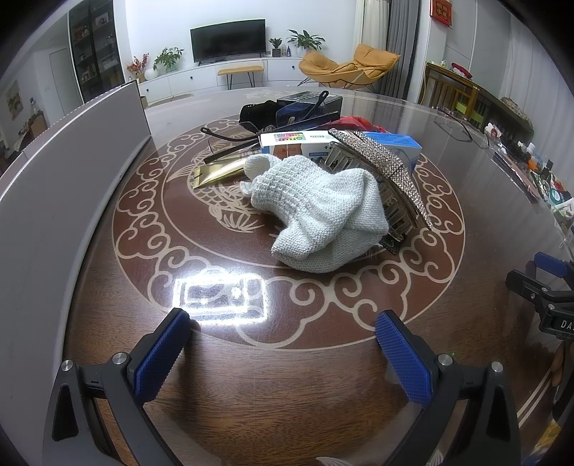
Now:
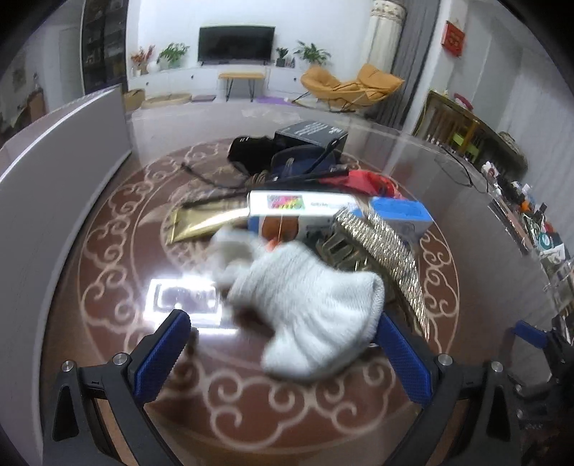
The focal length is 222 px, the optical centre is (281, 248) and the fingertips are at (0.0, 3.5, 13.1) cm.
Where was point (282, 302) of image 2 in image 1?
[288, 197]
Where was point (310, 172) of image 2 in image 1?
[308, 118]
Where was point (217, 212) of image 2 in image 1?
[235, 160]
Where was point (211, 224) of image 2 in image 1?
[231, 169]
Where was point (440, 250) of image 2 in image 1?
[440, 183]
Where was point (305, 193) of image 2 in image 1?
[305, 131]
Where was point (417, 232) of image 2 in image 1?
[410, 159]
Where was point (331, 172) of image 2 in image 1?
[326, 117]
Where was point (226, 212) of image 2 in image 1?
[243, 158]
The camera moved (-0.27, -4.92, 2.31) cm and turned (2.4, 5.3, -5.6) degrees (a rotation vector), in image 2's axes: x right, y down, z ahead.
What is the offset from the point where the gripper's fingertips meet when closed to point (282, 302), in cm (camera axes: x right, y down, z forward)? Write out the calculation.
Same point in image 1: (288, 197)
Lens distortion: small
With the camera's turn undone = (288, 197) rotated by (-2.4, -5.3, 5.6) degrees = (272, 207)
Parallax in y = 207 - 302 = -95 px
Pixels from centre = 207 - 248 = -41 px
Depth = (focal length * move down - pixels from centre * move ahead) / parallax = (222 * (-4.92) - (-41) * 2.31) / (-95) = (-1092.24 - (-94.71)) / (-95) = -997.53 / (-95) = 10.5 cm
Right of the camera = (x - centre x) * depth / focal length = (282 - 281) * 10.5 / 222 = 0.0 cm
Down from the camera = (y - centre y) * depth / focal length = (302 - 248) * 10.5 / 222 = 2.6 cm
From the fingertips = (right, down, depth) - fingertips = (0.0, 2.6, 10.5) - (0.0, 3.5, 13.1) = (0.0, -0.9, -2.6) cm
Would the fingertips close on that exact spot? maybe
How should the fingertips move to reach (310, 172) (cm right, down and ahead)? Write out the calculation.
Same point in image 1: (308, 118)
Lens distortion: too large to triangulate
Estimated depth ~ 15.2 cm
Right of the camera ~ 2.1 cm
Down from the camera ~ -5.5 cm
From the fingertips = (right, down, depth) - fingertips = (2.1, -5.5, 15.2) - (0.0, 3.5, 13.1) = (2.1, -9.0, 2.1) cm
Would the fingertips close on that exact spot? no
